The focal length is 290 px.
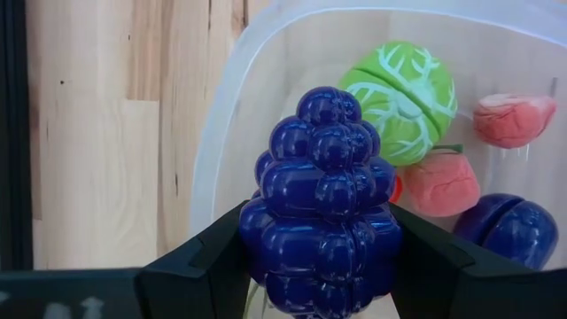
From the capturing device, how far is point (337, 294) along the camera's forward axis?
7.1cm

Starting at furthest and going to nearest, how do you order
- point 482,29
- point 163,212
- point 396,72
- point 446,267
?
point 163,212
point 482,29
point 396,72
point 446,267

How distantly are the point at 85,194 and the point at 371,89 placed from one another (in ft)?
0.623

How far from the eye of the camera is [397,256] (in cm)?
8.6

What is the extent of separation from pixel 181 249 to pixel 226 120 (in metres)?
0.110

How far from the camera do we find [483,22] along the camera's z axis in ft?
0.469

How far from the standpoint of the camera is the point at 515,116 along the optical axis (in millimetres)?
118

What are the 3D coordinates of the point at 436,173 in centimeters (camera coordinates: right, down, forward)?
(6.5, 0.5, 12.4)

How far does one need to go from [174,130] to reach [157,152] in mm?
18

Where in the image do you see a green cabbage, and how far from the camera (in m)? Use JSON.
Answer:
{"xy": [400, 89], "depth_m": 0.106}

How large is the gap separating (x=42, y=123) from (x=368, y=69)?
21.0 cm

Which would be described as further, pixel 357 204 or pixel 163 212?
pixel 163 212

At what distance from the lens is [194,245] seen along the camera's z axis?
7.0 centimetres

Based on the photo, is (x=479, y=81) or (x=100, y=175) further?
(x=100, y=175)

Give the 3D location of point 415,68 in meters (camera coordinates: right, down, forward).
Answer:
(0.048, -0.035, 0.105)

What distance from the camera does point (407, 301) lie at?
0.264 feet

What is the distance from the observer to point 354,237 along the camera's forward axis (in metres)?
0.072

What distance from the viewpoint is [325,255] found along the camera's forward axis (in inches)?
2.73
